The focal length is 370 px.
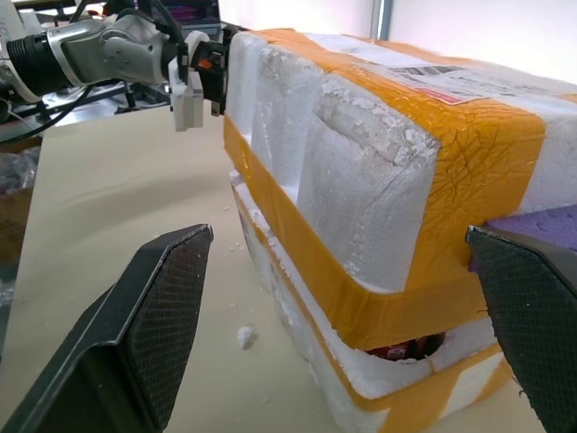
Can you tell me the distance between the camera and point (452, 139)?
0.093 meters

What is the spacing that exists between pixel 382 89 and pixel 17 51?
0.386 meters

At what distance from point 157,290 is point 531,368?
0.076m

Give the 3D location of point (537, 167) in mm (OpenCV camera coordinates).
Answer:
(72, -14, 105)

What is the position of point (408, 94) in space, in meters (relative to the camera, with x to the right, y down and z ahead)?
(0.036, -0.037, 0.110)

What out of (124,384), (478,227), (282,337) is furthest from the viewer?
(282,337)

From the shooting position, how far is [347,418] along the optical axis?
0.706ft

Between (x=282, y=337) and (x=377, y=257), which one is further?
(x=282, y=337)

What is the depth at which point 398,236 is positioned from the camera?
4.30 inches

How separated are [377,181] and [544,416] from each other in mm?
65

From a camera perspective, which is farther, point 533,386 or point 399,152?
point 399,152

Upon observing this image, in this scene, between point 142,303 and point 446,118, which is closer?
point 142,303

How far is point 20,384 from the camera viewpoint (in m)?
0.306

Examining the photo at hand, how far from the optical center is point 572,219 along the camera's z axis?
11.0 cm

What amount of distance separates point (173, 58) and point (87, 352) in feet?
1.170

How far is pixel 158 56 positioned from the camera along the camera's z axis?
357 millimetres

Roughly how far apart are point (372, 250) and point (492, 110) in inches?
2.08

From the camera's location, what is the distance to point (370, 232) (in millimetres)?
114

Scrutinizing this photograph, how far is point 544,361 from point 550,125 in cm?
6.6

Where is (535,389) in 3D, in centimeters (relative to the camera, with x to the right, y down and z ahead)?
(4.9, 3.5, 7.3)

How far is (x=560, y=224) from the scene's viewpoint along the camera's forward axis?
0.356 feet

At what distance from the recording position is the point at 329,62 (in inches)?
6.05

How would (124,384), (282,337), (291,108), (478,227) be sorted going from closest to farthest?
(124,384) → (478,227) → (291,108) → (282,337)
